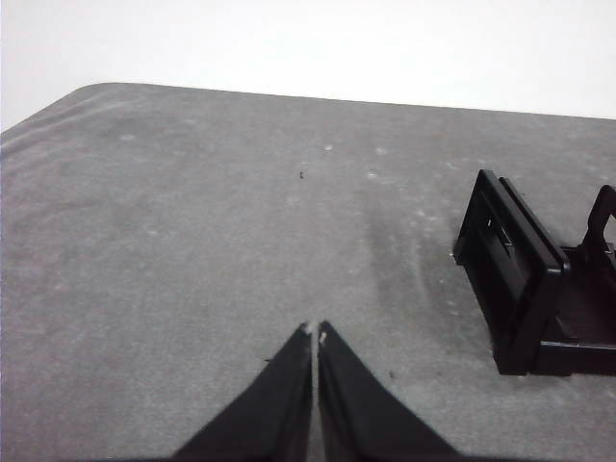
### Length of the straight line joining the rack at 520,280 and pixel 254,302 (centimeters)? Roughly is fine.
My estimate is 17 cm.

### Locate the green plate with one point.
There isn't a green plate in this view.

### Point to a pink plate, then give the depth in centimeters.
I can't tell, because I don't see any pink plate.

